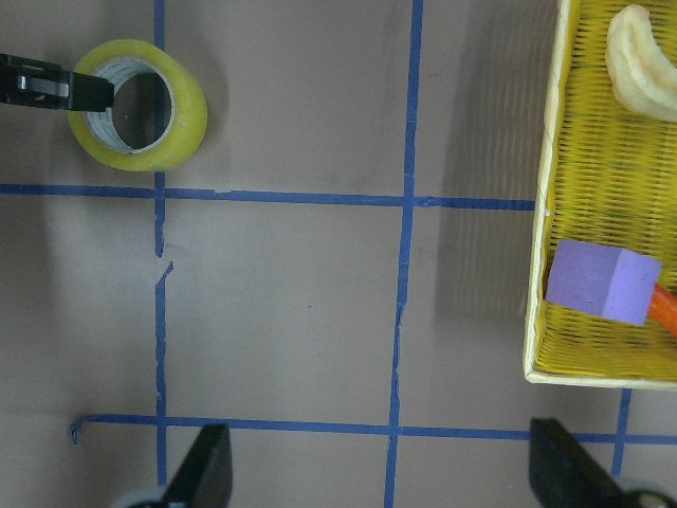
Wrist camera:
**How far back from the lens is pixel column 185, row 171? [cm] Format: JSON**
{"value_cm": 48.0}

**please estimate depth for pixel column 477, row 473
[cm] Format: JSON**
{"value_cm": 51.7}

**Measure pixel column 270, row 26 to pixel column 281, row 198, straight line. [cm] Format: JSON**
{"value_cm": 16.0}

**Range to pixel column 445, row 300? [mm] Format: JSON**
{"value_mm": 492}

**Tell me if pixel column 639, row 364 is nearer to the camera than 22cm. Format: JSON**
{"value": false}

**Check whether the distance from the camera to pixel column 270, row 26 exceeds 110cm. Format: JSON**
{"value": false}

